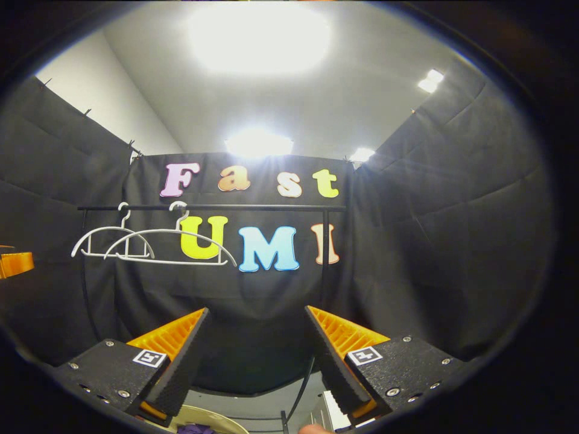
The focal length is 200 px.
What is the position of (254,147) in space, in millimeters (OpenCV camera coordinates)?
(-572, -1374, 3116)

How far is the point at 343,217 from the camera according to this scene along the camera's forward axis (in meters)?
1.304

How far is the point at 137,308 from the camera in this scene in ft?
2.545

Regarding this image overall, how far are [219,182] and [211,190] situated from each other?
88 mm

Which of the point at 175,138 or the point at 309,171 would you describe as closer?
the point at 309,171

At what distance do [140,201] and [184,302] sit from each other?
2.710 ft

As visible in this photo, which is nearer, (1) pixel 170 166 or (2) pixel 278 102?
(1) pixel 170 166

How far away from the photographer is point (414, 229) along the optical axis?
29.12 inches

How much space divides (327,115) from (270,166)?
187.5 cm

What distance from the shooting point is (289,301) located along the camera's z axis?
1.007 metres

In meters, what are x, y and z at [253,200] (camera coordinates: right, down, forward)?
(-0.234, -0.122, 1.229)

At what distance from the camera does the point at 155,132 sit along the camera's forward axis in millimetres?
2115

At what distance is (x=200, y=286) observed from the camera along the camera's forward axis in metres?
0.943

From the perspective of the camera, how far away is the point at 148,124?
187.7 centimetres

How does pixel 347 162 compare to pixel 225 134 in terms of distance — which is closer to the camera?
pixel 347 162

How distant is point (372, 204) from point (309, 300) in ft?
2.535

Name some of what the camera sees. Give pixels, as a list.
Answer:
- laundry hamper [207,419]

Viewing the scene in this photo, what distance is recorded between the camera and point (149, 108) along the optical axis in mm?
1769
